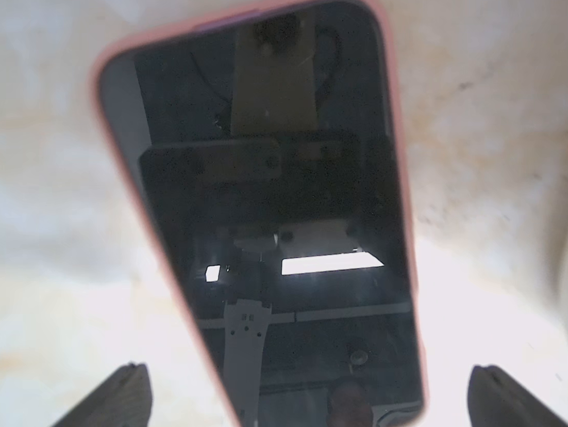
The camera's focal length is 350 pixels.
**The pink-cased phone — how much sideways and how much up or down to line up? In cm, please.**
Left 1.1 centimetres; up 8.3 centimetres.

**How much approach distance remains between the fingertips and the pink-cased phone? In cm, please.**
3.0 centimetres.

